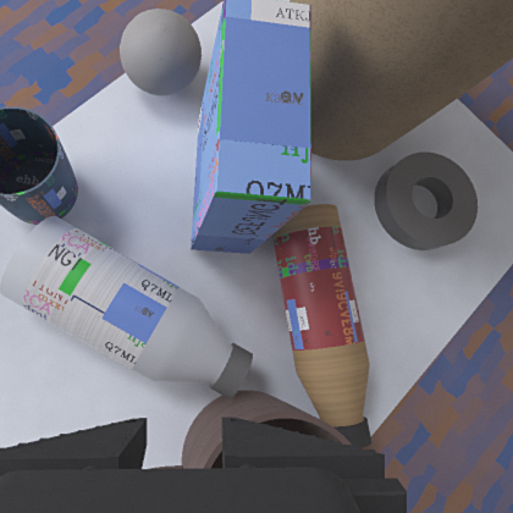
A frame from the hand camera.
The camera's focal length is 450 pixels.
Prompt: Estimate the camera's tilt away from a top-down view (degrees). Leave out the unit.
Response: 16

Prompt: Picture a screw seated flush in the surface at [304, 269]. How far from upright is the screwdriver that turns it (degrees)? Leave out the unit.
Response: 34

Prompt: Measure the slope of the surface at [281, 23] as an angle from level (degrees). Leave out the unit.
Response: 0

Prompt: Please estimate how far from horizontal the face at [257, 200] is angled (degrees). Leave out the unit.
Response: 88

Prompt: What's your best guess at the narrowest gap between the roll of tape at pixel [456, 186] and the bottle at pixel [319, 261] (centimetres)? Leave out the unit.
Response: 4.3

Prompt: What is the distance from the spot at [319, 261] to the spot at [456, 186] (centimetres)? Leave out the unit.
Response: 13.7

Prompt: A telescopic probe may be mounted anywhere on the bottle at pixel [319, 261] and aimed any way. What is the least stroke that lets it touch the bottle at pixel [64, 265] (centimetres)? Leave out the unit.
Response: 2.8

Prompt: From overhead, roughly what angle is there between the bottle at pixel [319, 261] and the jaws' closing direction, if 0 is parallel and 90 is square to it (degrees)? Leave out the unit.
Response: 82

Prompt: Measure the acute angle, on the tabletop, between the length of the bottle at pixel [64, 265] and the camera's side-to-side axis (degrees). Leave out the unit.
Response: 28

